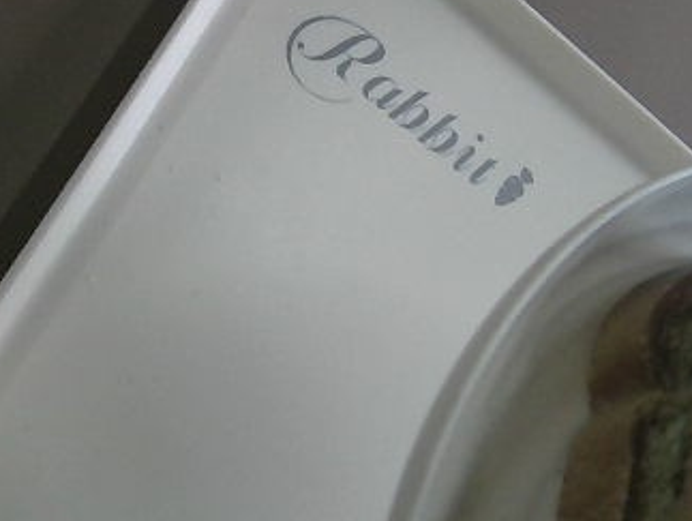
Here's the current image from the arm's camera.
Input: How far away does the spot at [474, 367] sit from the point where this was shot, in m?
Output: 0.191 metres
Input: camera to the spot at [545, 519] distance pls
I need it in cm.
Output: 18.5 centimetres
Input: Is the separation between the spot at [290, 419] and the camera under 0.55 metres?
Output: yes
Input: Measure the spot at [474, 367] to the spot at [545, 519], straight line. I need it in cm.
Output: 3.0 centimetres
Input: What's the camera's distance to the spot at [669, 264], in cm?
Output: 21.0 centimetres
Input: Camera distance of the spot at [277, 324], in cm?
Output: 25.6 centimetres
